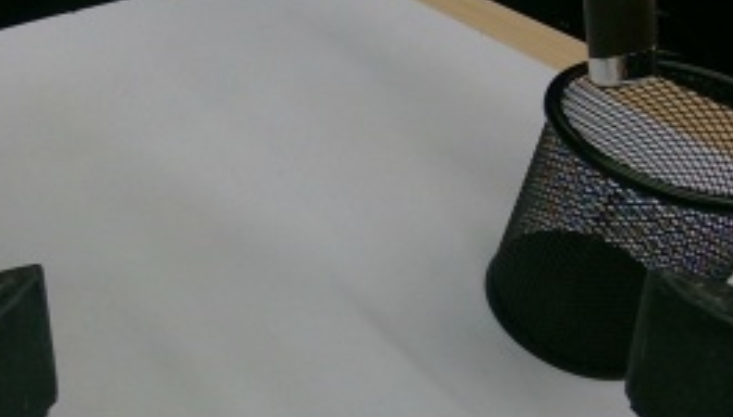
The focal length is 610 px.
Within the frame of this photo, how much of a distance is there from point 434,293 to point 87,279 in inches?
6.26

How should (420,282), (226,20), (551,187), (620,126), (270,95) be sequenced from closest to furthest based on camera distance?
(551,187)
(620,126)
(420,282)
(270,95)
(226,20)

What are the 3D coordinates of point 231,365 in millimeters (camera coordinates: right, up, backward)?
(-55, -64, -237)

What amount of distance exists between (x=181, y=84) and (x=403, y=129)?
148mm

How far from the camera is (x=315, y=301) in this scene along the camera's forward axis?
26.8cm

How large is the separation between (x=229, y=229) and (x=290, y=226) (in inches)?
1.21

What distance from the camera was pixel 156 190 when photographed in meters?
0.311

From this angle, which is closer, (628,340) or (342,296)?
(628,340)

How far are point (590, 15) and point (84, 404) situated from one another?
0.221 m

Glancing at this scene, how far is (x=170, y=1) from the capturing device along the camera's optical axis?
48.2 cm

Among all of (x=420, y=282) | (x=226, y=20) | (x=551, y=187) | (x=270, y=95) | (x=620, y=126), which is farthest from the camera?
(x=226, y=20)

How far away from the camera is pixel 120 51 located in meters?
0.415

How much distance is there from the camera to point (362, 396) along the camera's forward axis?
0.235 m

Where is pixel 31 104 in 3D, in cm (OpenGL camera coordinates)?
(-20.9, 6.6, -35.7)

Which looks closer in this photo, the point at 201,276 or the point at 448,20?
the point at 201,276

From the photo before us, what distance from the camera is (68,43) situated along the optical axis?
417mm

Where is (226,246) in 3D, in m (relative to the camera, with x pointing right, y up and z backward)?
(-0.068, -0.018, -0.287)

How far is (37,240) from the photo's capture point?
27.5 centimetres

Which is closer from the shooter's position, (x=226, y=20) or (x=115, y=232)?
(x=115, y=232)

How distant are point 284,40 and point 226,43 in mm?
43

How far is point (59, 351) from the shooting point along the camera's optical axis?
0.231 m

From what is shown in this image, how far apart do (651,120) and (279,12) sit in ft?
1.030

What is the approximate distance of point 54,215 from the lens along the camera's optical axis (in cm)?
28.9
